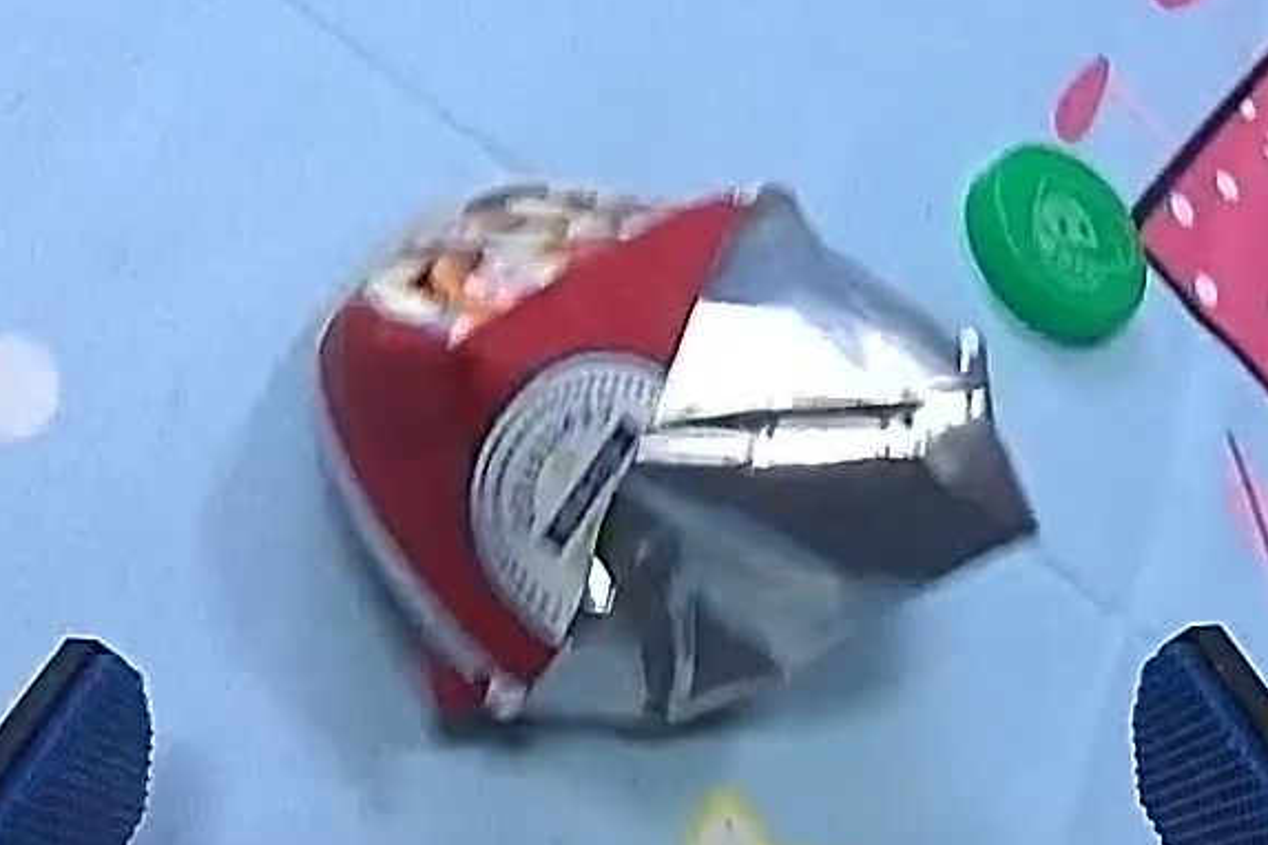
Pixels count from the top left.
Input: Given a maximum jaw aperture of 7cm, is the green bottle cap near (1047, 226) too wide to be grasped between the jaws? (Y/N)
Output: N
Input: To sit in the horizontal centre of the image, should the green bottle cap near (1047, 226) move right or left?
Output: left
